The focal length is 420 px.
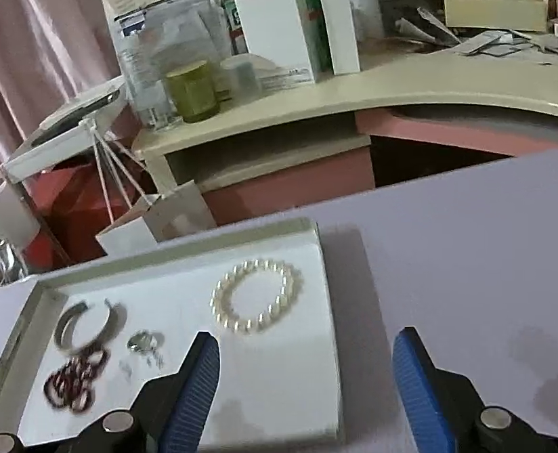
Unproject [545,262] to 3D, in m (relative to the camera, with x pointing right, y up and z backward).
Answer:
(0.197, -0.026, -0.264)

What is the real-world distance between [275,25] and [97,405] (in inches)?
24.59

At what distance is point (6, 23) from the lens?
2.630ft

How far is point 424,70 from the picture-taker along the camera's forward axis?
0.66 metres

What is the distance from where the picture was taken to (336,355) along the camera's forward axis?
24.5 cm

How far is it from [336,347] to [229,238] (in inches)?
5.49

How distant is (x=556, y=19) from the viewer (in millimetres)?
639

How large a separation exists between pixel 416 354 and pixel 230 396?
0.604 ft

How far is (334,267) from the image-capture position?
0.33 meters

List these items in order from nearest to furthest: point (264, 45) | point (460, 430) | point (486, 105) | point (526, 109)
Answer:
point (460, 430)
point (526, 109)
point (486, 105)
point (264, 45)

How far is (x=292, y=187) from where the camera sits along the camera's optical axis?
2.464ft

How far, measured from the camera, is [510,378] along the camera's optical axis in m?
0.21

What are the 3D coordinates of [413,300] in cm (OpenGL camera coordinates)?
(9.3, -5.1, -27.8)

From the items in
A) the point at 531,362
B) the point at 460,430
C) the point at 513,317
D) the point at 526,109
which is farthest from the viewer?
the point at 526,109

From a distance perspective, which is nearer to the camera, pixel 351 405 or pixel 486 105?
pixel 351 405

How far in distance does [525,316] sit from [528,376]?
46mm

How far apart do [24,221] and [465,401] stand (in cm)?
75.6

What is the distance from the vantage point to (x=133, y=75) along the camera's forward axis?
2.114 feet

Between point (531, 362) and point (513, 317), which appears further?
point (513, 317)

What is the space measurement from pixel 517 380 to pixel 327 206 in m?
0.24

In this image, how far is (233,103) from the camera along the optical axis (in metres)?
0.73

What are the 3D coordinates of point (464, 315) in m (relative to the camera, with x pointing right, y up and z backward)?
(0.123, -0.059, -0.254)

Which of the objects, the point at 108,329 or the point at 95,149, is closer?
the point at 108,329
